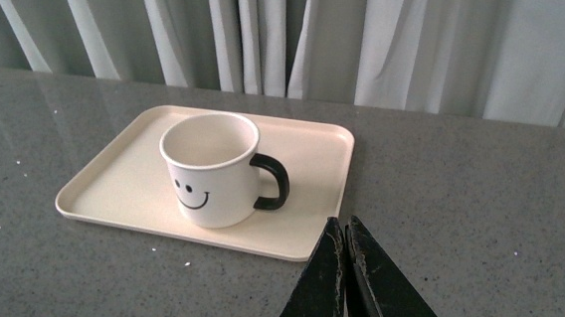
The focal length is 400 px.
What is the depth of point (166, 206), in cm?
42.8
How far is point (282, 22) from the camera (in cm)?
55.1
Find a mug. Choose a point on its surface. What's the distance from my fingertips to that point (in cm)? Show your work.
Where the fingertips would meet: at (342, 228), depth ≈ 10.0 cm
Mug: at (208, 150), depth ≈ 43.4 cm
Forward = object depth - fingertip depth = 43.4 - 10.0 = 33.4 cm
Right of the fingertips ≈ -12.1 cm
Down from the fingertips ≈ -1.1 cm
Distance = sqrt(forward^2 + right^2 + down^2) = sqrt(33.4^2 + (-12.1)^2 + (-1.1)^2) = 35.5 cm
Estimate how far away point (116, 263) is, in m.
0.370
